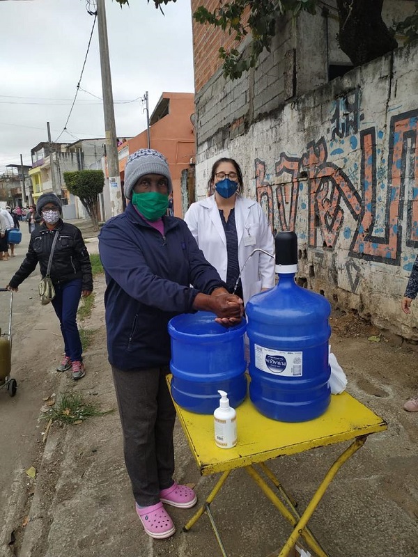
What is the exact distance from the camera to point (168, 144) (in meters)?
18.0

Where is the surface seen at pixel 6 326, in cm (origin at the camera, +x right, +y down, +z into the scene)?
(-330, 79, 652)

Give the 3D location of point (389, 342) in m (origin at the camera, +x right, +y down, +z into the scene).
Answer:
(2.05, 0.72, 4.54)

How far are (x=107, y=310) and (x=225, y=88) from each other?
7.37 meters

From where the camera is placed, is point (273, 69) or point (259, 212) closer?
point (259, 212)

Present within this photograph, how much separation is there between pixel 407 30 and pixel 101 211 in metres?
29.5

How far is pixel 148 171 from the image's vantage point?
200cm

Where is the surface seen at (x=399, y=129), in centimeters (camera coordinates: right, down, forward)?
(195, -153, 409)

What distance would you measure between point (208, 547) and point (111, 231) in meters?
1.74

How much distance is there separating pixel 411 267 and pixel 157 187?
307 cm

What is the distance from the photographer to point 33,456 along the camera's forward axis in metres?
3.24

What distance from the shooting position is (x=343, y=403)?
66.9 inches

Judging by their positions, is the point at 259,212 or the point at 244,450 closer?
the point at 244,450

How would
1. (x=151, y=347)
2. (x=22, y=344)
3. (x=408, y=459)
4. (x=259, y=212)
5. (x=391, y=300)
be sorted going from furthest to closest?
(x=22, y=344) → (x=391, y=300) → (x=259, y=212) → (x=408, y=459) → (x=151, y=347)

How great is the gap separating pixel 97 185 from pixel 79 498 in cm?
2191

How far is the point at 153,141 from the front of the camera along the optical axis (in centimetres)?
1800

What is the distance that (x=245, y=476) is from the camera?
264cm

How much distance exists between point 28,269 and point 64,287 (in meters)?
0.44

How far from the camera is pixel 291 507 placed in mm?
2096

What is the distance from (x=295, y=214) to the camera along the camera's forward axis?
19.8 feet

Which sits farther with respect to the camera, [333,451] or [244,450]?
[333,451]

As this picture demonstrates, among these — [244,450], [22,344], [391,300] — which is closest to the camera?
[244,450]

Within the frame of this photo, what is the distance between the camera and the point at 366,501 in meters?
2.38
